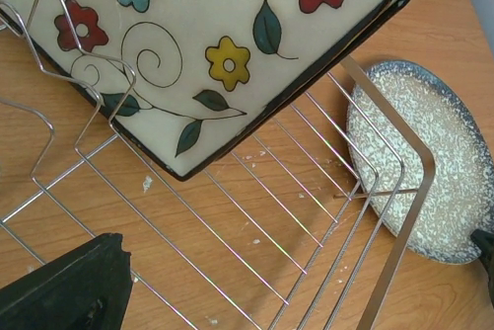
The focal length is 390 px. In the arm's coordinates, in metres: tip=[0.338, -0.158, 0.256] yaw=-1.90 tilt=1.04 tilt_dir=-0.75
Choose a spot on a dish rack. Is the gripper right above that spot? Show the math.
Dish rack: pixel (251, 250)
Where the gripper would land: (117, 294)
Error right in the image ≈ 0.106 m
Error up in the image ≈ 0.040 m
Image right, in the arm's axes = (cos(yaw), sin(yaw)) = (cos(-1.90), sin(-1.90)) = (-0.323, -0.946)
Image up, in the arm's axes = (-sin(yaw), cos(yaw)) = (0.946, -0.323)
Move = error right × image right + error up × image up = 0.106 × (-0.323, -0.946) + 0.040 × (0.946, -0.323) = (0.004, -0.113) m
Target = tip + move = (0.338, -0.158) + (0.004, -0.113) = (0.342, -0.271) m
Distance to move = √(0.004² + (-0.113)²) = 0.113 m
Lined up (within 0.02 m)? 0.113 ≥ 0.02, so no
